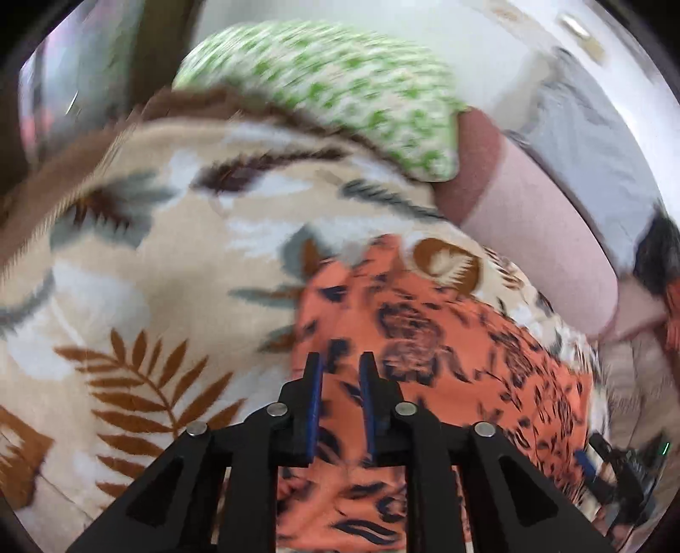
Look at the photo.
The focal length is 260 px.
From where this photo was taken, how far away is the surface at (162, 247)?
A. 32 cm B. 18 cm
B.
Which is further into the scene, the surface at (467, 328) or the surface at (243, 326)?
A. the surface at (467, 328) B. the surface at (243, 326)
A.
For this photo, is the surface at (245, 275) or the surface at (406, 257) closer to the camera?
A. the surface at (245, 275) B. the surface at (406, 257)
A.
Identify the one closer to the camera: the surface at (158, 311) or the surface at (300, 127).
A. the surface at (158, 311) B. the surface at (300, 127)
A.
How much is the distance from the surface at (300, 127) to the surface at (467, 328)?
A. 50 cm B. 32 cm
B.
